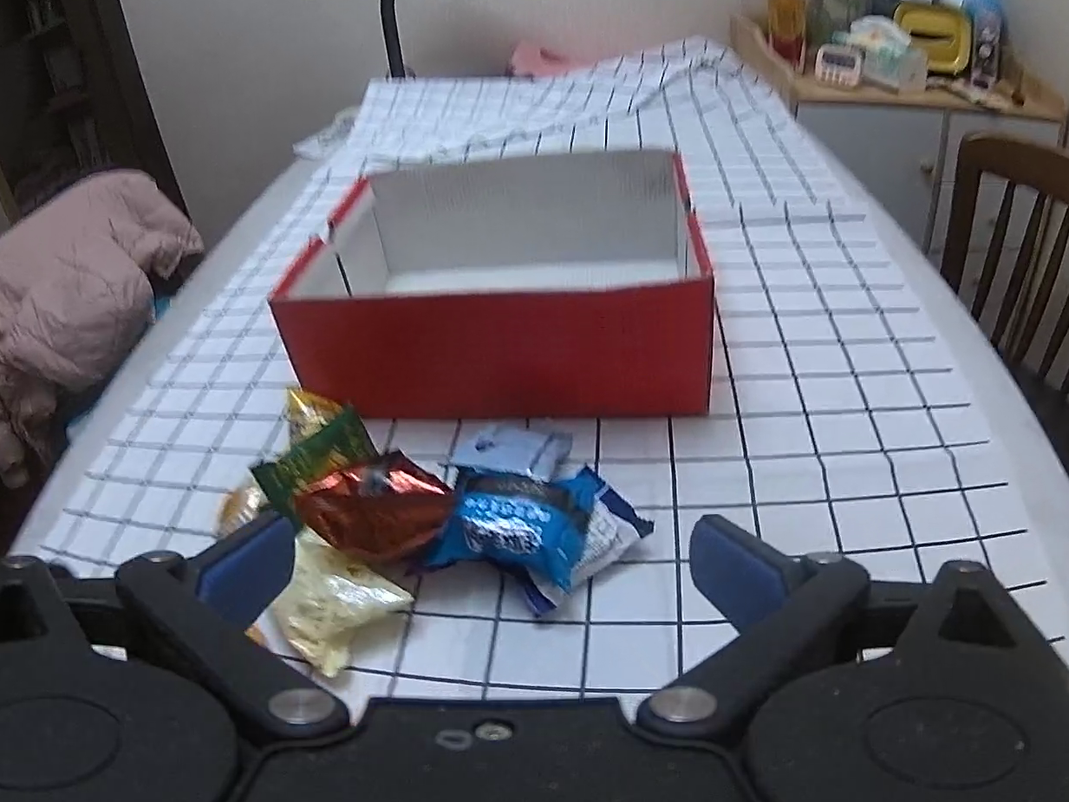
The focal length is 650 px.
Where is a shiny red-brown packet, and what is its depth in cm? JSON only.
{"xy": [371, 504], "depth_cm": 30.9}
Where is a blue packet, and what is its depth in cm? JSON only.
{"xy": [527, 525], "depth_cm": 30.7}
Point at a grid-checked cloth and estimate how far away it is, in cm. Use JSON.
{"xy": [813, 387], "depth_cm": 41.5}
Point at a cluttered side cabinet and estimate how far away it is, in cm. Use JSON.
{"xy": [900, 66], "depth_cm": 81.2}
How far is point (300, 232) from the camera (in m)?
0.74
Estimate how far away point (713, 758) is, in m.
0.05
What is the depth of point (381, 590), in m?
0.31
